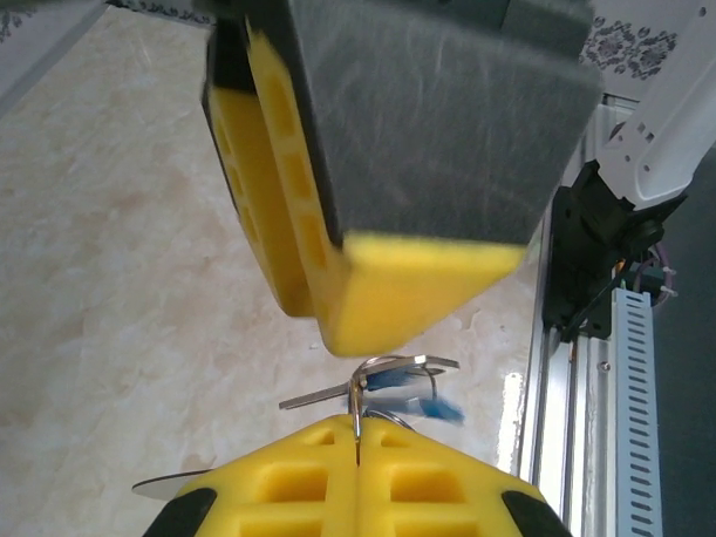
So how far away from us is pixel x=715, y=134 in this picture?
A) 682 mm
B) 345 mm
B

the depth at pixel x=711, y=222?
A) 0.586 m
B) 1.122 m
A

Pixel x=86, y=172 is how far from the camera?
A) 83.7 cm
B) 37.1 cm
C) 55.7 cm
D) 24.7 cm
C

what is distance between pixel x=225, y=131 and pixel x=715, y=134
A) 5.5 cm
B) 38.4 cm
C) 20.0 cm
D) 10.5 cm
B

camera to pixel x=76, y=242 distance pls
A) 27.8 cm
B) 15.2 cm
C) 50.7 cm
C

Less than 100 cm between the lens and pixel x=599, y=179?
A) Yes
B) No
A

